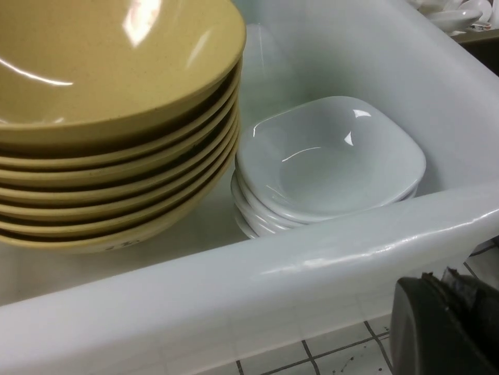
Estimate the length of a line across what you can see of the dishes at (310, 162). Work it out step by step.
Real size ≈ 12.2 cm
Edge pixels: (244, 180), (409, 136)
Apparent size = √((409 − 244)² + (180 − 136)²) = 171 px
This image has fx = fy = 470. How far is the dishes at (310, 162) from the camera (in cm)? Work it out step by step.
Depth = focal length × real size ÷ apparent size = 470 × 12.2 ÷ 171 = 33.5 cm
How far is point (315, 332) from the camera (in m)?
0.292
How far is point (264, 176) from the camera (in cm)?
32.1
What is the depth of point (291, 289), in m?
0.193
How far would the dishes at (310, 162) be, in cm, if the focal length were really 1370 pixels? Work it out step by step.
Depth = focal length × real size ÷ apparent size = 1370 × 12.2 ÷ 171 = 97.7 cm
